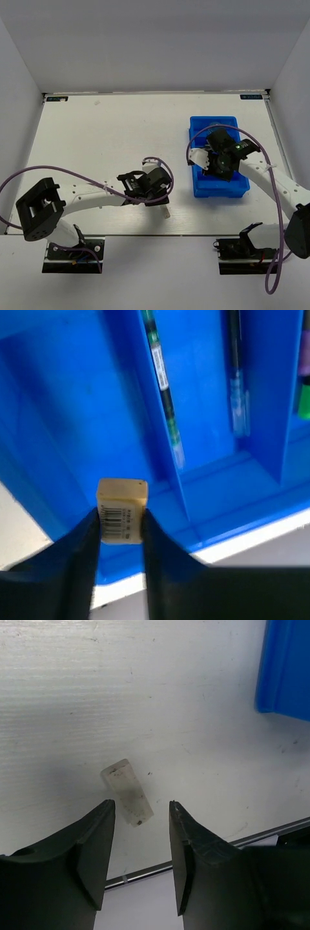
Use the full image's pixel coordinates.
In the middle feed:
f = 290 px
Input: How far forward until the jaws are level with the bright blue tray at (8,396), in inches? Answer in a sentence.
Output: The approach depth from the fingertips to the bright blue tray at (8,396) is about 2.5 in.
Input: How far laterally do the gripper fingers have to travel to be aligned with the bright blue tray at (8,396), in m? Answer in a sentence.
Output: To line the gripper up with the bright blue tray at (8,396), it needs to move 0.068 m to the left.
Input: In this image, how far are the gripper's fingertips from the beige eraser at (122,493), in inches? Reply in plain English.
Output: Straight-line range from the fingertips to the beige eraser at (122,493): 0.8 in.
